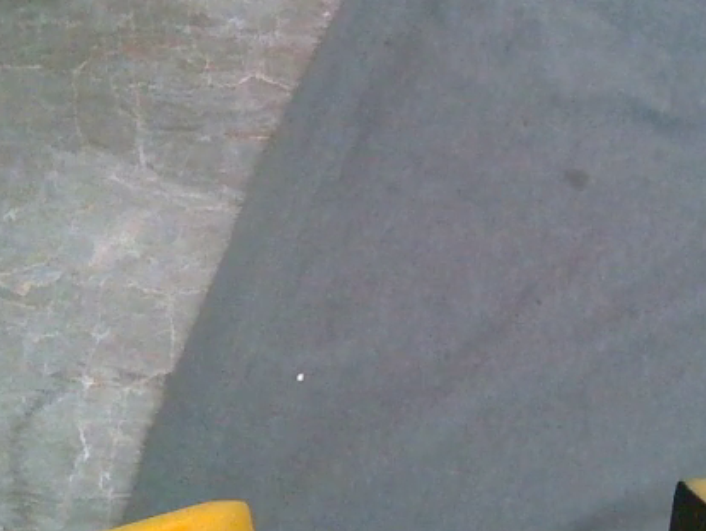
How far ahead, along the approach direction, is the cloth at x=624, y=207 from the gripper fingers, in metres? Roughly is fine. 0.20 metres.
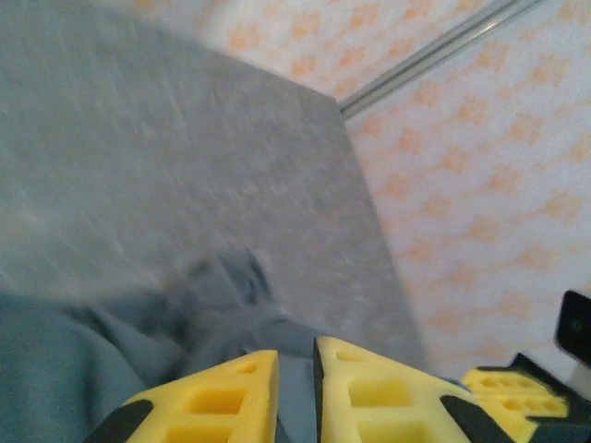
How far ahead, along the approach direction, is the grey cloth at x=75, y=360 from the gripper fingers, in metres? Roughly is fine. 0.07 metres.
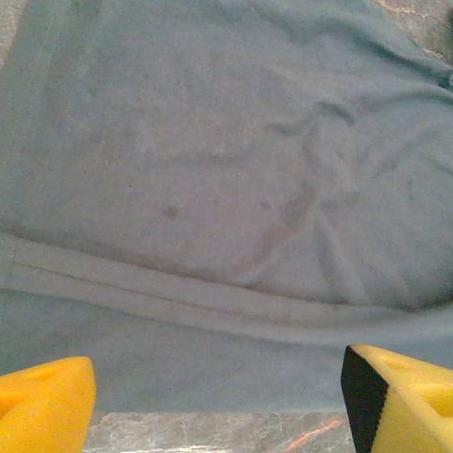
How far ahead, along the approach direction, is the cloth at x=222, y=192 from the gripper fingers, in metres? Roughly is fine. 0.18 metres.
